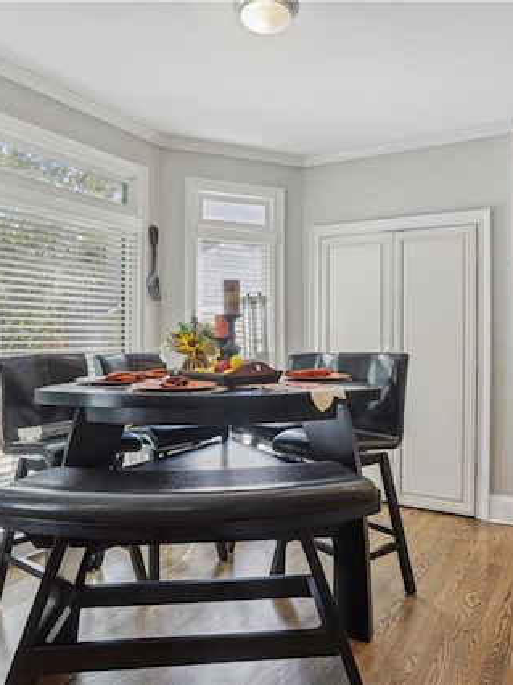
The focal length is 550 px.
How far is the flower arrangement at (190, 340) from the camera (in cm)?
211.7
